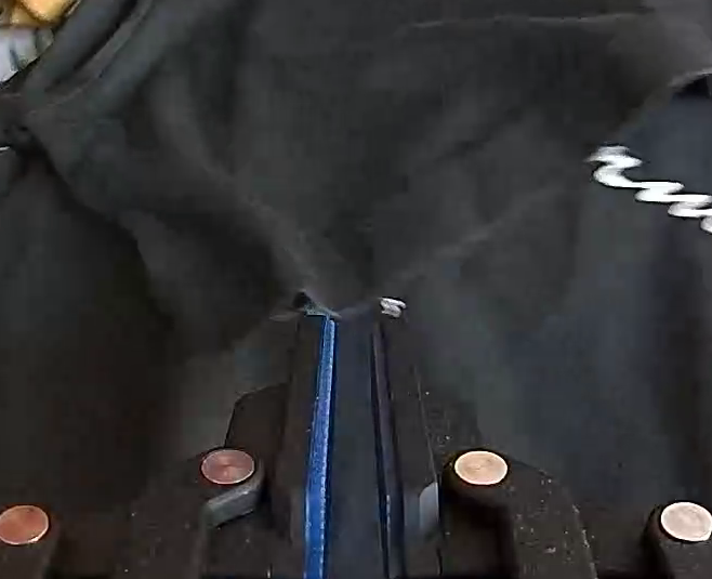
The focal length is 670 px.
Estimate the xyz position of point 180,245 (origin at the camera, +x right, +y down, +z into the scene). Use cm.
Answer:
(-4.0, -1.0, 15.1)

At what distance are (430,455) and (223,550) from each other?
2.7cm

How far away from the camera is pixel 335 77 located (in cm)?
17.3

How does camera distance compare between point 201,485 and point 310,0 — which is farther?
point 310,0

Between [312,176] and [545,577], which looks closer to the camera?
[545,577]

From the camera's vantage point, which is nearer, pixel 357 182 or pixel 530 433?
pixel 530 433

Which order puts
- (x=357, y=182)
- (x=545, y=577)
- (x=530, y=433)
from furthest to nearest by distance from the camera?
(x=357, y=182)
(x=530, y=433)
(x=545, y=577)

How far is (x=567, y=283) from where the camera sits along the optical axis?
0.454 ft

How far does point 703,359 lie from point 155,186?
0.131m

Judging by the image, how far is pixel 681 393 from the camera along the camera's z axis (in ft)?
0.394

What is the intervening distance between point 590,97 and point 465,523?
0.117 m

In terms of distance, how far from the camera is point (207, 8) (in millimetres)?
197

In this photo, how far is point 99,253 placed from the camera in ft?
0.524

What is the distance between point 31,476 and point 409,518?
100 mm

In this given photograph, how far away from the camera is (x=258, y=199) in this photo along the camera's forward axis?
0.155 meters

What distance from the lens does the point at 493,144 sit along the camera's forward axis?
0.507 feet

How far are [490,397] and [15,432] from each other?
0.349 feet

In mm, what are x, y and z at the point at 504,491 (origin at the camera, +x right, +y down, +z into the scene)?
(17, 24, 74)

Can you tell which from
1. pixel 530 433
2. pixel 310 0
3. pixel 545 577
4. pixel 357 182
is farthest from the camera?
pixel 310 0

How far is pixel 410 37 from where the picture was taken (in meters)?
0.174

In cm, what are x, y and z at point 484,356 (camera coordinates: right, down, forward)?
(2.6, 1.4, 13.4)

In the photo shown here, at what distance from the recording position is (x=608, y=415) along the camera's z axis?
12.4 cm

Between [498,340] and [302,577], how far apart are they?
7.9 centimetres
